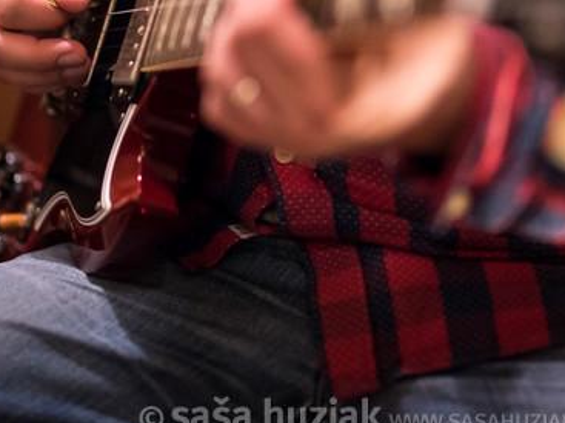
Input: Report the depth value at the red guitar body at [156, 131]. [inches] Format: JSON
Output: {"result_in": 34.7}
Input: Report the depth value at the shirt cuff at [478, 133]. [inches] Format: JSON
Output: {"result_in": 24.7}
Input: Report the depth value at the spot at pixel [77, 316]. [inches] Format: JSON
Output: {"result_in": 33.9}
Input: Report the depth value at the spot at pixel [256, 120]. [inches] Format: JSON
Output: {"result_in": 25.4}
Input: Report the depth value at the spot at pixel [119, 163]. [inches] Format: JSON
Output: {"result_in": 34.3}
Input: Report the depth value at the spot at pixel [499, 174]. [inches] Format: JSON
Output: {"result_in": 25.3}
